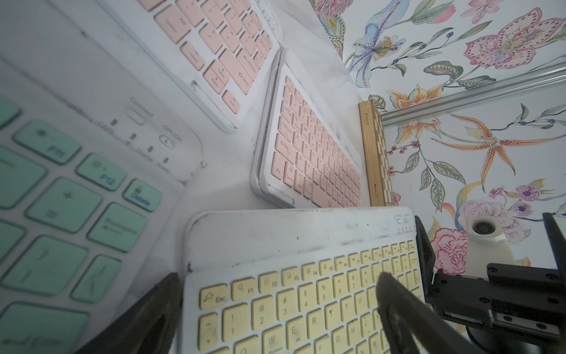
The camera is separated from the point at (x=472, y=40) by 432 millimeters.
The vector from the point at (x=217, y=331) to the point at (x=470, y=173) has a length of 728 millimeters.
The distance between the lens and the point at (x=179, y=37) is 111 millimeters.
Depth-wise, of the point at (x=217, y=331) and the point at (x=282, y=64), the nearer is the point at (x=217, y=331).
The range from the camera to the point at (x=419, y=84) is 560 millimeters.
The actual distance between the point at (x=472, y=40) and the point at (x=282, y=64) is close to 514 millimeters.
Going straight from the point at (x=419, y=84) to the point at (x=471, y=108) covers 178 millimeters.
